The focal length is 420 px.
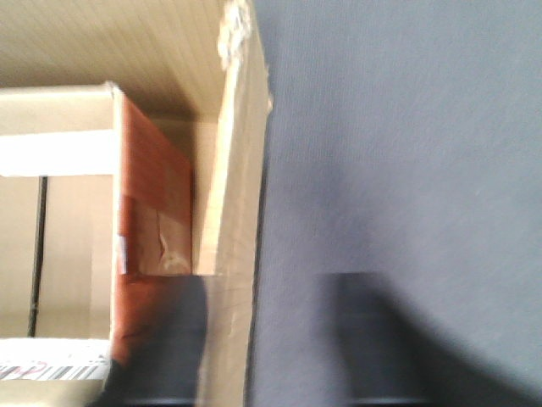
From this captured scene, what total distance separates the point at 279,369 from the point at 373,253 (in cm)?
11.0

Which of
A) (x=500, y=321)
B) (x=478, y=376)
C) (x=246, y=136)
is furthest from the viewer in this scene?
(x=500, y=321)

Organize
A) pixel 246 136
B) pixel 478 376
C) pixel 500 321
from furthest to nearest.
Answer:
pixel 500 321, pixel 246 136, pixel 478 376

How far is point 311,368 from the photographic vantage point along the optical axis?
0.30 metres

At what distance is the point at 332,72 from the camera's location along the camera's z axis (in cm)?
35.9

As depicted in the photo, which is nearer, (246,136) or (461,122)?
(246,136)

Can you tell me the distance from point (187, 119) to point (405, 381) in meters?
0.31

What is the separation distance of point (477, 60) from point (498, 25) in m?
0.04

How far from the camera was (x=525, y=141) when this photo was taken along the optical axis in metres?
0.33

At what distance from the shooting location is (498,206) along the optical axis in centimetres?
32.4

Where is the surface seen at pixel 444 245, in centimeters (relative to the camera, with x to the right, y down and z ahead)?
(13.2, 4.1, 32.3)

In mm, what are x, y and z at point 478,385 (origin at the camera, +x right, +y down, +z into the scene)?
(33, 31, 67)

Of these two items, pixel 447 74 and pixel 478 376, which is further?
pixel 447 74

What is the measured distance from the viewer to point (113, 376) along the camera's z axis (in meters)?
0.08

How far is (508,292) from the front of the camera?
12.27 inches

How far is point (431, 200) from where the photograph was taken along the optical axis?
330 mm

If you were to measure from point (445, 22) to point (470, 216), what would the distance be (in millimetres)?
163

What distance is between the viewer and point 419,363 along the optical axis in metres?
0.08

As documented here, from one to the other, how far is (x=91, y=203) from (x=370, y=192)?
0.22 metres

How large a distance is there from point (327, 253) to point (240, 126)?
17.9 centimetres

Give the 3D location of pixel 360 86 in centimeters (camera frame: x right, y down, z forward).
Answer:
(7.5, -8.8, 35.4)

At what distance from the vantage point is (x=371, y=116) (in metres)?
0.35

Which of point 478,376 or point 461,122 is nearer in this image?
point 478,376
